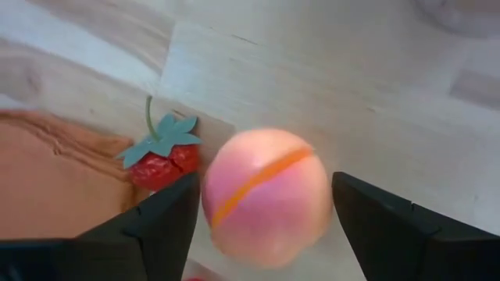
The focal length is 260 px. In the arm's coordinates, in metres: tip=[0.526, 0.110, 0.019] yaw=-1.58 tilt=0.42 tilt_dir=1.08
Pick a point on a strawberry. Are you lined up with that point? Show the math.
Strawberry: pixel (162, 158)
Spot straight below the gripper: (274, 182)
Gap right in the picture ≈ -0.055 m
Gap up in the picture ≈ 0.006 m
Picture right, in the arm's axes = (cos(yaw), sin(yaw)) = (cos(-1.58), sin(-1.58)) = (-0.009, -1.000)
Picture up, in the arm's axes = (-sin(yaw), cos(yaw)) = (1.000, -0.009)
Move = gap right × picture right + gap up × picture up = -0.055 × (-0.009, -1.000) + 0.006 × (1.000, -0.009) = (0.006, 0.055) m
Goal = tip + move = (0.526, 0.110) + (0.006, 0.055) = (0.532, 0.165) m
Length of the move = √(0.006² + 0.055²) = 0.055 m
Lined up (within 0.02 m)? 0.055 ≥ 0.02, so no
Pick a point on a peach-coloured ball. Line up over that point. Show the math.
Peach-coloured ball: pixel (275, 223)
Spot straight below the gripper: (274, 182)
Gap right in the picture ≈ 0.004 m
Gap up in the picture ≈ -0.013 m
Picture right, in the arm's axes = (cos(yaw), sin(yaw)) = (cos(-1.58), sin(-1.58)) = (-0.009, -1.000)
Picture up, in the arm's axes = (-sin(yaw), cos(yaw)) = (1.000, -0.009)
Move = gap right × picture right + gap up × picture up = 0.004 × (-0.009, -1.000) + (-0.013) × (1.000, -0.009) = (-0.013, -0.004) m
Goal = tip + move = (0.526, 0.110) + (-0.013, -0.004) = (0.513, 0.106) m
Length of the move = √((-0.013)² + (-0.004)²) = 0.014 m
Lined up before the move (within 0.02 m)? 0.014 < 0.02, so yes
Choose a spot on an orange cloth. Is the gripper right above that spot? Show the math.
Orange cloth: pixel (66, 187)
Spot straight below the gripper: (274, 182)
Gap right in the picture ≈ -0.128 m
Gap up in the picture ≈ -0.017 m
Picture right, in the arm's axes = (cos(yaw), sin(yaw)) = (cos(-1.58), sin(-1.58)) = (-0.009, -1.000)
Picture up, in the arm's axes = (-sin(yaw), cos(yaw)) = (1.000, -0.009)
Move = gap right × picture right + gap up × picture up = -0.128 × (-0.009, -1.000) + (-0.017) × (1.000, -0.009) = (-0.016, 0.128) m
Goal = tip + move = (0.526, 0.110) + (-0.016, 0.128) = (0.510, 0.238) m
Length of the move = √((-0.016)² + 0.128²) = 0.129 m
Lined up (within 0.02 m)? 0.129 ≥ 0.02, so no
